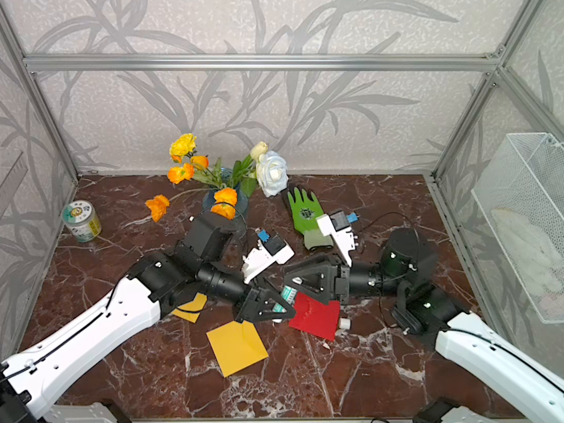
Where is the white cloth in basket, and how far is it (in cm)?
(536, 258), 77.6 cm
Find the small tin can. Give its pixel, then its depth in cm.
(80, 216), 101.6 cm
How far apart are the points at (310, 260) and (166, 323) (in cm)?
43.3
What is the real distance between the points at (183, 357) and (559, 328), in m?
0.815
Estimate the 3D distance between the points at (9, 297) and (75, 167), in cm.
45.7
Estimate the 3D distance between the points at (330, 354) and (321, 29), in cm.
76.8
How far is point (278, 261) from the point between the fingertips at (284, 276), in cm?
4.9
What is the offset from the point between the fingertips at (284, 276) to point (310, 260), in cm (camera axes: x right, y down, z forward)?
4.8, -2.3, 1.9
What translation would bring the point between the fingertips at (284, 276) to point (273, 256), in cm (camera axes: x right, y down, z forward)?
-2.1, -3.8, -4.3
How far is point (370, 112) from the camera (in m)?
1.107
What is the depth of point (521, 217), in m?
0.835
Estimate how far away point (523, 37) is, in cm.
89.8
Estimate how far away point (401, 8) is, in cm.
88.5
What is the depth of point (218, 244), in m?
0.577
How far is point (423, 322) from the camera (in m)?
0.552
